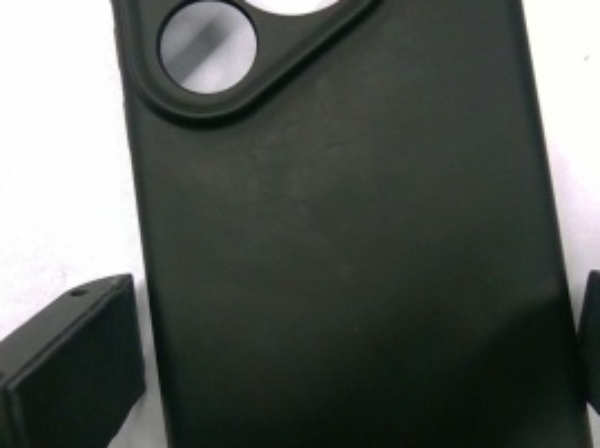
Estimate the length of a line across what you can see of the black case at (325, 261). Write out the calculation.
Actual size: about 7.8 cm
Endpoints: (150, 284), (557, 232)
Size in the image = sqrt((557 - 150)^2 + (284 - 232)^2) = 410 px
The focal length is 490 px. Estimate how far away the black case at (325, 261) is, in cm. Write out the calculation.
Depth = focal length * actual size / size in the image = 490 * 7.8 / 410 = 9.3 cm
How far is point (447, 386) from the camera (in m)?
0.092
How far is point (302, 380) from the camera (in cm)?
9.2
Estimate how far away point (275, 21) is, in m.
0.094
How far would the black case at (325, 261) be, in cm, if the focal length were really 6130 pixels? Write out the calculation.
Depth = focal length * actual size / size in the image = 6130 * 7.8 / 410 = 116.6 cm
